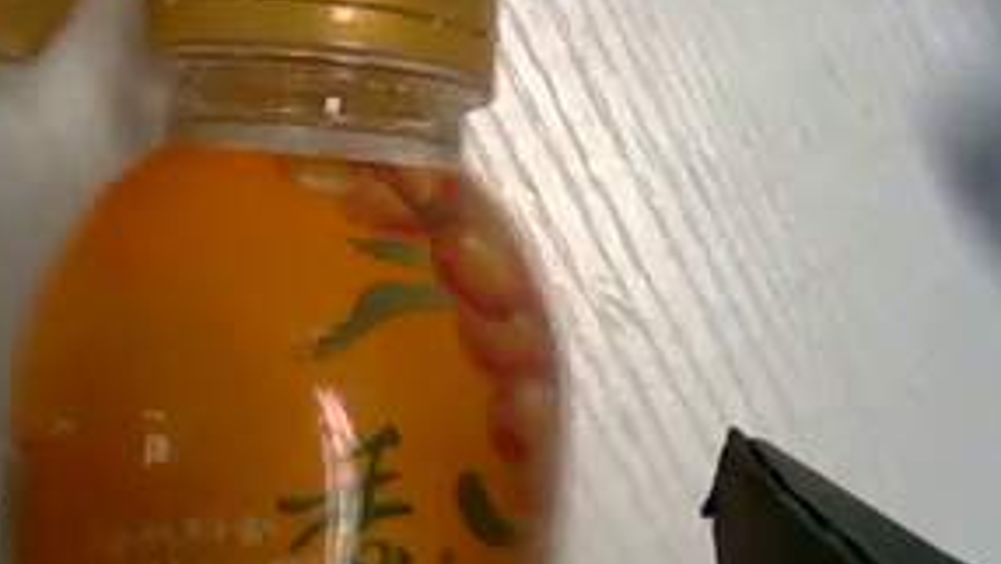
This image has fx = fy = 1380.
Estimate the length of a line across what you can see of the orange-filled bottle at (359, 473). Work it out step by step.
True size ≈ 5.4 cm
Edge pixels: (16, 462), (554, 480)
Apparent size = √((554 - 16)² + (480 - 462)²) = 538 px
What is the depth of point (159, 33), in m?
0.147
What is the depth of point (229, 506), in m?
0.124
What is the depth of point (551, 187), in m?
0.192
